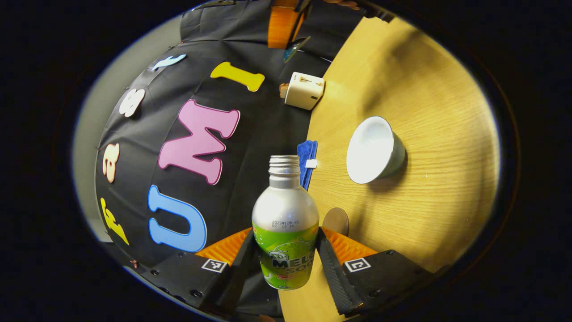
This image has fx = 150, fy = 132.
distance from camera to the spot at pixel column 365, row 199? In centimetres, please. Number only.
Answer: 19.3
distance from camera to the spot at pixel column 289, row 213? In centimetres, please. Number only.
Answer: 8.9
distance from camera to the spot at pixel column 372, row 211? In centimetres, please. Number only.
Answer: 17.0
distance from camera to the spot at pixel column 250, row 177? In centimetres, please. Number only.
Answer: 54.2
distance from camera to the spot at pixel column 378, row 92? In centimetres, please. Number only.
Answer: 20.2
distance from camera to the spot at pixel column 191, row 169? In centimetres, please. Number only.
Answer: 45.0
